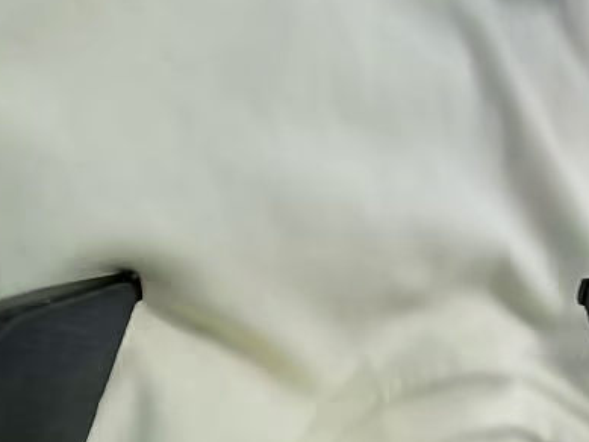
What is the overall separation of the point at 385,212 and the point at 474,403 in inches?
2.79

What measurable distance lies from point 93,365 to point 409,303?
3.39 inches

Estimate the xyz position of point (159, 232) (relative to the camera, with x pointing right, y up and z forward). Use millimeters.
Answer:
(-29, -3, 105)

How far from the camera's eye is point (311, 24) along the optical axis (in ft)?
0.44

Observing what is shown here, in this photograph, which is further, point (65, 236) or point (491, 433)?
point (491, 433)

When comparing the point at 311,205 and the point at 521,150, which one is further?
the point at 521,150

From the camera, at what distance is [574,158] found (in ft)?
0.58

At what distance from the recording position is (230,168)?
11.6 centimetres

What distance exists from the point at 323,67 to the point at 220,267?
0.06 metres

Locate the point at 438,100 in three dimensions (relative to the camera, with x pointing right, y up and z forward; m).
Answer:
(0.048, 0.040, 0.152)

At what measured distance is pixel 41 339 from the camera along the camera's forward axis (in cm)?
7.2

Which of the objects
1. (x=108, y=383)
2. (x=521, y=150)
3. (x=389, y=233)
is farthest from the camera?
(x=521, y=150)

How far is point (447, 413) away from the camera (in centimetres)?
13.5

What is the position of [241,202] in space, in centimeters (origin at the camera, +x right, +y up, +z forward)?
(-1.2, 0.4, 11.4)

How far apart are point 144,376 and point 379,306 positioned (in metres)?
0.06

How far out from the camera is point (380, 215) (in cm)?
12.8

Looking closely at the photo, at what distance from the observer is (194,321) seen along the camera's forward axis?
4.33 inches

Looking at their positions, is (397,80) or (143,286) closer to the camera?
(143,286)

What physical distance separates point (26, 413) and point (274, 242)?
0.200 ft

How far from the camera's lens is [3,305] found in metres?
0.07

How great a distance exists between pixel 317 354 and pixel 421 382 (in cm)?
3.8

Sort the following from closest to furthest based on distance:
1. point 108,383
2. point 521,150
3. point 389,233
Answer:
1. point 108,383
2. point 389,233
3. point 521,150

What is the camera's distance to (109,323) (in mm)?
91
